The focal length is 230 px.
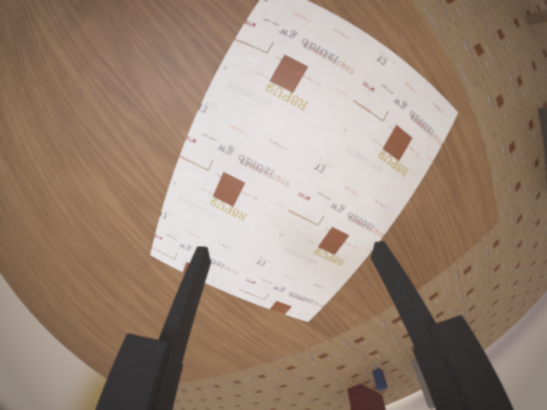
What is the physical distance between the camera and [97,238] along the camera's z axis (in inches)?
8.97

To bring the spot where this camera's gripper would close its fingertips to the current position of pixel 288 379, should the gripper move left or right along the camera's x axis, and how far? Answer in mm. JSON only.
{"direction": "right", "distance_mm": 147}

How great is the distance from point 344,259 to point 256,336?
169 millimetres

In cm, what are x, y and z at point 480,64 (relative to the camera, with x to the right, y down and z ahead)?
(124.1, -84.2, 76.3)

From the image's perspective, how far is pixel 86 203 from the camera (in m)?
0.209

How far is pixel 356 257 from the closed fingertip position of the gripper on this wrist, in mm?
134

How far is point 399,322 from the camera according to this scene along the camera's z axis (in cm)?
151.8

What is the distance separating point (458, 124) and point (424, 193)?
82 millimetres

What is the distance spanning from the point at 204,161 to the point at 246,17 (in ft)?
0.428

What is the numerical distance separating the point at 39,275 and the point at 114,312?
8.94 inches

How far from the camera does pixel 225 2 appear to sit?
0.134m

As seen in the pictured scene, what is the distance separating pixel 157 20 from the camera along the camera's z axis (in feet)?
0.454

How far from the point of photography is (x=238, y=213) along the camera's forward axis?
0.207 meters

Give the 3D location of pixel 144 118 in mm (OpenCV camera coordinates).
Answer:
(-117, -79, 174)

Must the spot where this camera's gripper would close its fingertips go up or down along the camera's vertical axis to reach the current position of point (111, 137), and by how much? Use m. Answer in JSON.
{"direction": "up", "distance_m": 0.093}

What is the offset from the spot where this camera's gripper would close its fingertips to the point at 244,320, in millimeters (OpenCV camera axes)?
(-47, 123, 149)

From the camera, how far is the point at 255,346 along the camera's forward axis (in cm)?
29.0

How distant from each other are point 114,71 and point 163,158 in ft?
0.352

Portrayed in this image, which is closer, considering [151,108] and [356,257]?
[151,108]

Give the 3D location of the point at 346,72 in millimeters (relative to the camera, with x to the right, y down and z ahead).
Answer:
(59, -108, 157)

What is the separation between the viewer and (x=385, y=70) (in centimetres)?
15.3

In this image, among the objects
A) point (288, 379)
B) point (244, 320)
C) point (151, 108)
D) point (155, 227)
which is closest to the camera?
point (151, 108)

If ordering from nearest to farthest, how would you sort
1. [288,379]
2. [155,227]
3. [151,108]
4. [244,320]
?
[151,108]
[155,227]
[244,320]
[288,379]

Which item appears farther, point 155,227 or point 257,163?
point 155,227

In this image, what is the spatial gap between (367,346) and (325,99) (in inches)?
84.88

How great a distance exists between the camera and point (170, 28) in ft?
0.468

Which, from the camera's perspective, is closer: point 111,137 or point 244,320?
point 111,137
